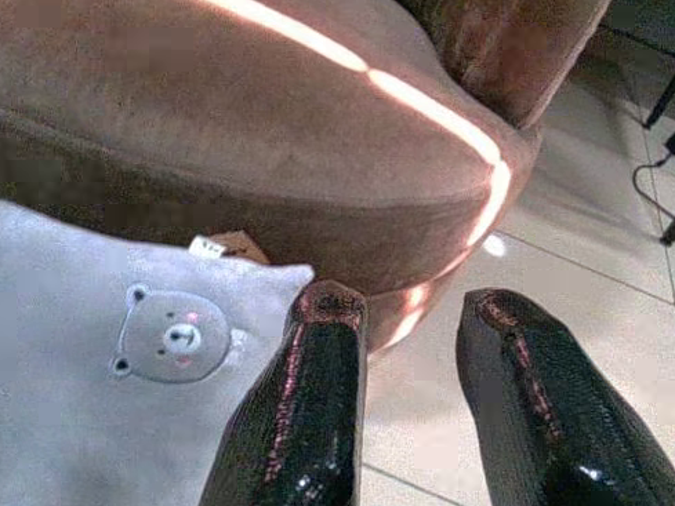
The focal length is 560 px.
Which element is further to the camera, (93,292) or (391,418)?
(391,418)

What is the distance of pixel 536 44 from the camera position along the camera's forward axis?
538 millimetres

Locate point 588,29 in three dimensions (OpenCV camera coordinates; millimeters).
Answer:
(236, -210, 521)

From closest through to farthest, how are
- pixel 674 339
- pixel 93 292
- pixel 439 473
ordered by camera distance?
pixel 93 292 < pixel 439 473 < pixel 674 339

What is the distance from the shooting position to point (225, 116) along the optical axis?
43.8 cm

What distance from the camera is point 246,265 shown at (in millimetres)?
461

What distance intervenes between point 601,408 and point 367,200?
1.361ft

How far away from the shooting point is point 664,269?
43.97 inches

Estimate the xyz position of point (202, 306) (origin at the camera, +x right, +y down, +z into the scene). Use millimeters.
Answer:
(-101, 40, 427)

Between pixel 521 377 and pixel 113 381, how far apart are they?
38.9 centimetres

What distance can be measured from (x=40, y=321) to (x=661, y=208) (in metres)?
1.32

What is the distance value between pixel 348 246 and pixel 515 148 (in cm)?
22.1

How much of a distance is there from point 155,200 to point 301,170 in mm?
118

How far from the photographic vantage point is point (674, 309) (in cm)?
103.1

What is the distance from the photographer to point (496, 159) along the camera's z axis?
0.55 metres

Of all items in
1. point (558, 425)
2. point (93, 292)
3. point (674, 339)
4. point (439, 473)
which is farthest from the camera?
point (674, 339)

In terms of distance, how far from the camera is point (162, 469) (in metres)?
0.41

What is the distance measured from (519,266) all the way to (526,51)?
0.53m

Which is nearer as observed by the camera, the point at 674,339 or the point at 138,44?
the point at 138,44

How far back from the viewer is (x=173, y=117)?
42.9 cm

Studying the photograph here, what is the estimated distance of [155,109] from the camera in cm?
42.9

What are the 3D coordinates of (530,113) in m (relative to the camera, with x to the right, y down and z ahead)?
(0.206, -0.149, 0.593)

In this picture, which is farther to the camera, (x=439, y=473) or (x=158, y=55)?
(x=439, y=473)
